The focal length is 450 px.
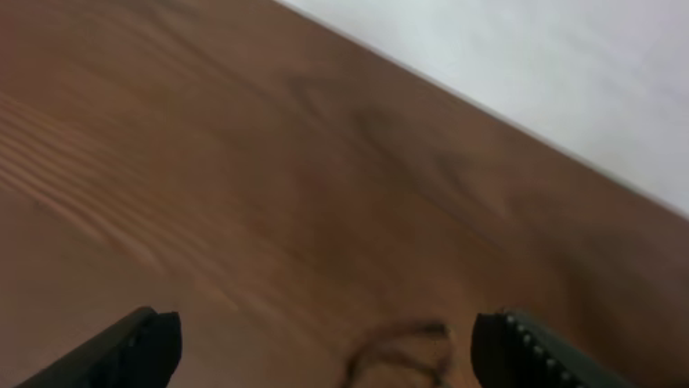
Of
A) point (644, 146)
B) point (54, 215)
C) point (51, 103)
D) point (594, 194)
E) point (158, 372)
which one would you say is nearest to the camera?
point (158, 372)

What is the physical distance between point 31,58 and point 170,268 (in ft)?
0.864

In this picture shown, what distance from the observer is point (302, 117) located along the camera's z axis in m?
0.498

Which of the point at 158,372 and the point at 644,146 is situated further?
the point at 644,146

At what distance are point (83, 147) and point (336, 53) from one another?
11.84 inches

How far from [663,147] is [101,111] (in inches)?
24.11

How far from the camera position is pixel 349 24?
54.3 cm

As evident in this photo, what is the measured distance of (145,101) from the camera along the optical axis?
0.453 meters

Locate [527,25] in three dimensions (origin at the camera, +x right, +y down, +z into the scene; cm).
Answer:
(18.7, -17.2, 45.7)

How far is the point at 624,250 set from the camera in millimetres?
550

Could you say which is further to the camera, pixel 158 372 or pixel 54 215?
pixel 54 215

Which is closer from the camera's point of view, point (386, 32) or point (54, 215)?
point (54, 215)

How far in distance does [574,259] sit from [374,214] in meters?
0.243

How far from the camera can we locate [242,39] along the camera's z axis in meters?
0.516

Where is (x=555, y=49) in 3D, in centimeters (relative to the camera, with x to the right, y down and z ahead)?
(22.0, -15.1, 46.8)

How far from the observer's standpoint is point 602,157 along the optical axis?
56.4 centimetres

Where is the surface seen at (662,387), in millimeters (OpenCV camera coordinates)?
(336, 204, 492)

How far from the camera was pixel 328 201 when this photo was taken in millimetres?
468

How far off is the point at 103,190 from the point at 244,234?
0.137 meters

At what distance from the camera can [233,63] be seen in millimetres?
500

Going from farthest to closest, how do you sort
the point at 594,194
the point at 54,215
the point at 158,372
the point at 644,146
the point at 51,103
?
the point at 594,194 > the point at 644,146 > the point at 51,103 > the point at 54,215 > the point at 158,372

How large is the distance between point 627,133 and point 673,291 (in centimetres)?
19.7

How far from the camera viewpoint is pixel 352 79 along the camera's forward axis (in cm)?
53.7
